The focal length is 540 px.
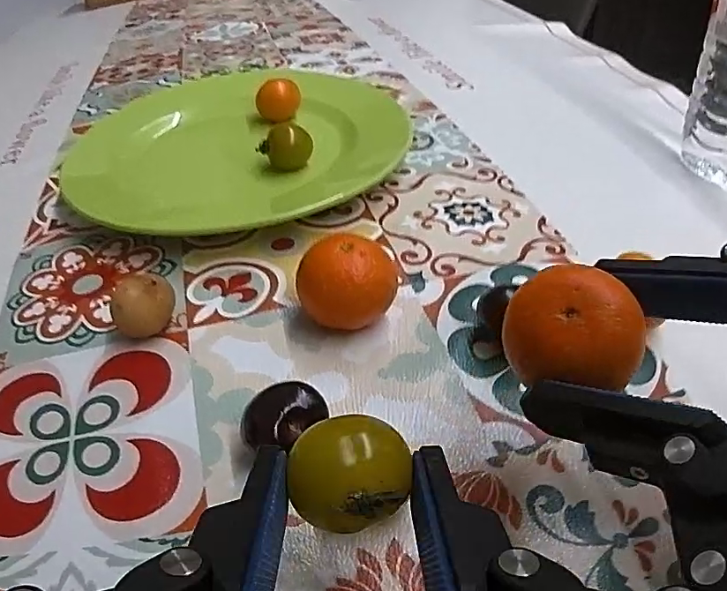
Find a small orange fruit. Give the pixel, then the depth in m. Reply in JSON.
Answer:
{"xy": [278, 97], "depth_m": 0.344}

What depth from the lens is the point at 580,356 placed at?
133mm

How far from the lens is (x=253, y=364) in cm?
20.6

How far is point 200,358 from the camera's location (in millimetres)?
208

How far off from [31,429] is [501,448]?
0.584ft

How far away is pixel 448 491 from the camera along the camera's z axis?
10.2 cm

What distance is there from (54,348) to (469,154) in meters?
0.27

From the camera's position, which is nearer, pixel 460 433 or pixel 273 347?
pixel 460 433

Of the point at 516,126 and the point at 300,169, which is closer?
the point at 300,169

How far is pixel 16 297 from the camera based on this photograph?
0.772 ft

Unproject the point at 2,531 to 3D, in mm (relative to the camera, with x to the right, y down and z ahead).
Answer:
(-126, 81, 146)

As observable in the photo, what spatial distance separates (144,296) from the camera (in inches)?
7.99

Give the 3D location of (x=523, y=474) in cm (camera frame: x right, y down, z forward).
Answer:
(5.5, 6.0, 17.1)

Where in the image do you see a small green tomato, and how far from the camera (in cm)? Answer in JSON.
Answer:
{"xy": [289, 145], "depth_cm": 29.5}

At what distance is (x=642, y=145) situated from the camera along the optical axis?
0.38 m

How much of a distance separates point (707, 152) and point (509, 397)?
0.28 metres

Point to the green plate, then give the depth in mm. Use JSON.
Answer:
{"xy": [177, 183], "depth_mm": 299}

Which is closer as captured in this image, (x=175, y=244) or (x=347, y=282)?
(x=347, y=282)

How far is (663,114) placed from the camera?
1.418 feet

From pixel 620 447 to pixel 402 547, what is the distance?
7.5 cm
